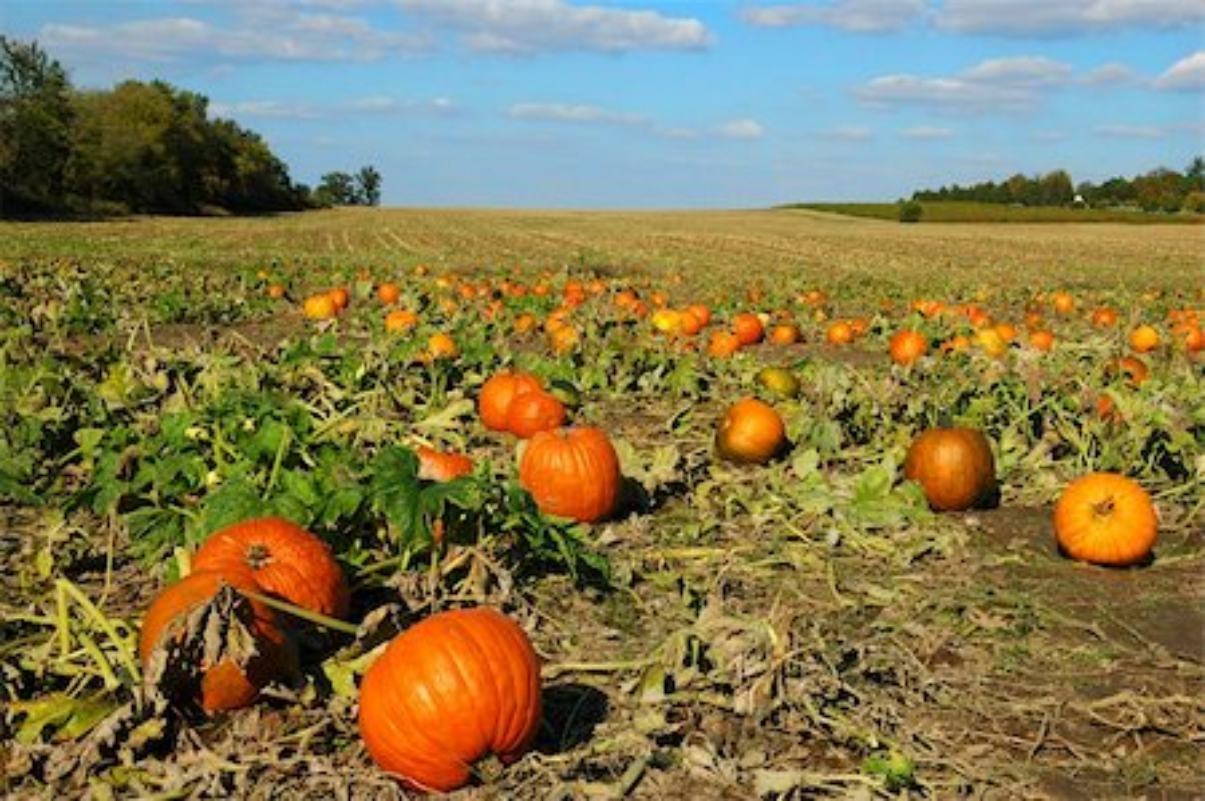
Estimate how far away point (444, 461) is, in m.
5.766
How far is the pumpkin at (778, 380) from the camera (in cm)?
876.6
